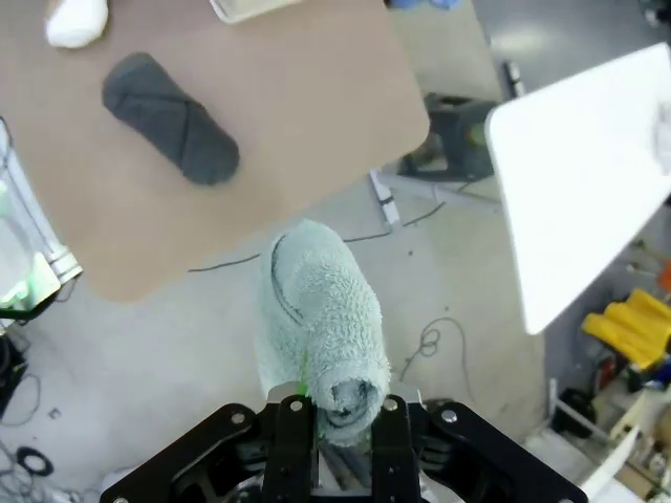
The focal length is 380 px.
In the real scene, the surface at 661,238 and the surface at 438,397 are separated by 9.3ft, point to point.
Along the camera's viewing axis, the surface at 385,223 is 5.5ft out.
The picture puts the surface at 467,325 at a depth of 6.7ft.
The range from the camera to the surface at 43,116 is 1.3ft.
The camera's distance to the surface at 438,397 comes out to 7.1ft.
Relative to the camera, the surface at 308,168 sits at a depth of 1.8ft.
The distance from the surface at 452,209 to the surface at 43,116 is 5.6ft.
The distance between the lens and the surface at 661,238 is 9.1ft.
